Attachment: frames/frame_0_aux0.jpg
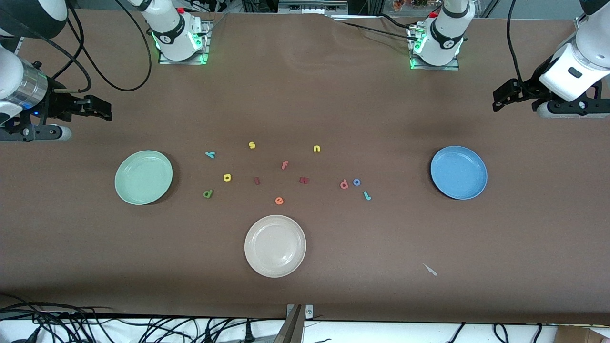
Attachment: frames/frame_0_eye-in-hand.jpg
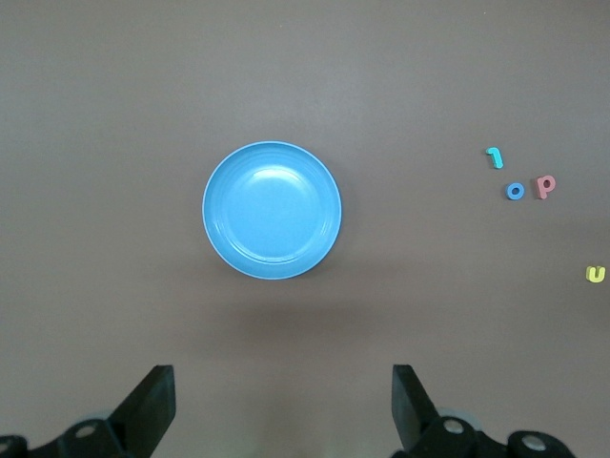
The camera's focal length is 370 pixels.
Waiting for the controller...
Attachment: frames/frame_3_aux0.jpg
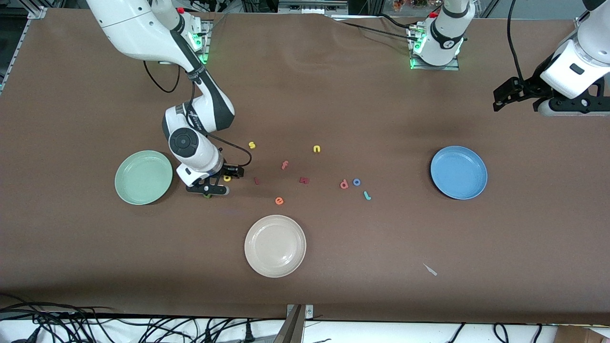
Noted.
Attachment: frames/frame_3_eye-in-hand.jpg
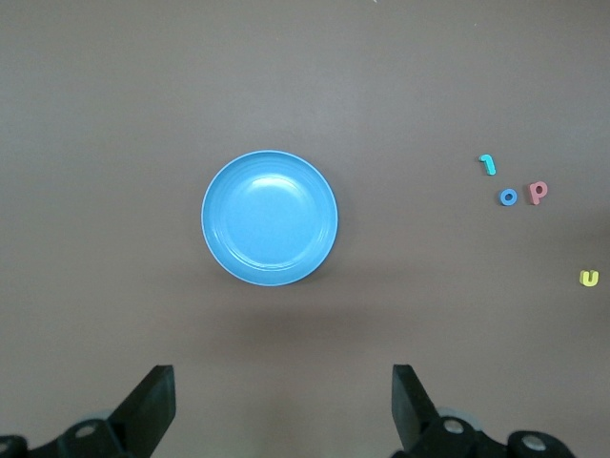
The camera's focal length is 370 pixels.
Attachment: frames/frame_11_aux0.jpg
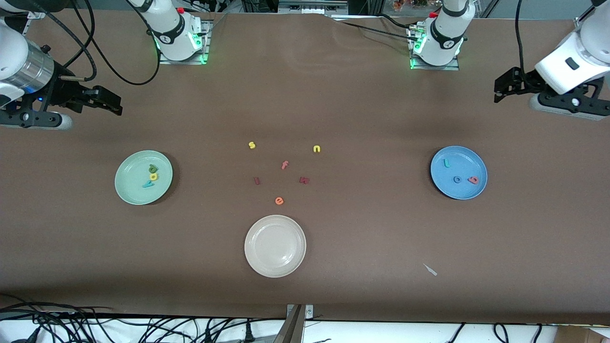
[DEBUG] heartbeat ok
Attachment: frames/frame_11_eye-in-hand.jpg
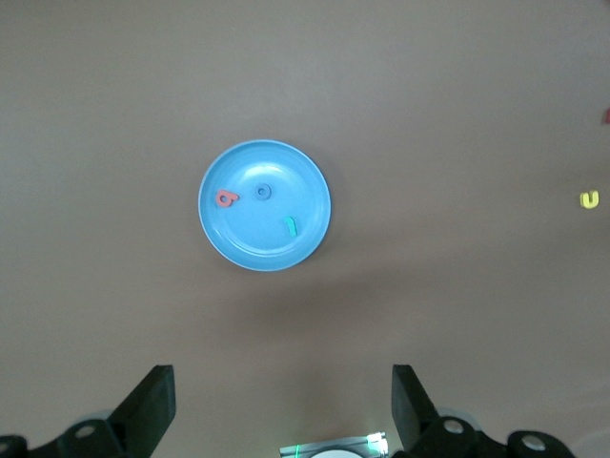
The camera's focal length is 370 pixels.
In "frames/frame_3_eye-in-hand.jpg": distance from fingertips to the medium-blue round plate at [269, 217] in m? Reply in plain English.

That's about 0.401 metres.

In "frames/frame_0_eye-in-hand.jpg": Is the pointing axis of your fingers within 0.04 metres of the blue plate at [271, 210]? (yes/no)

no

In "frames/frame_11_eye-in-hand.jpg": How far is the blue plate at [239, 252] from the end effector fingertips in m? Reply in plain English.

0.425 metres in a straight line.

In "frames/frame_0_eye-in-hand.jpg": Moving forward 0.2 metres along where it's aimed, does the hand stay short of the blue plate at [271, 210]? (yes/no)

yes

